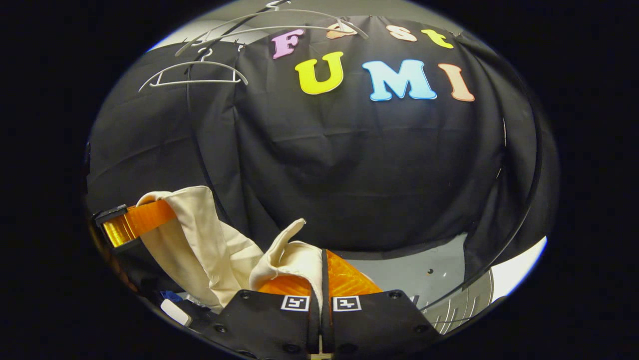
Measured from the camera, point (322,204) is 0.89 m away.
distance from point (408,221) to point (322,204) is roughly 0.52 m
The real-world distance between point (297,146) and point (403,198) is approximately 0.64 m.
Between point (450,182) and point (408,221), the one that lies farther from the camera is point (408,221).
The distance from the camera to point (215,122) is 0.76 m.
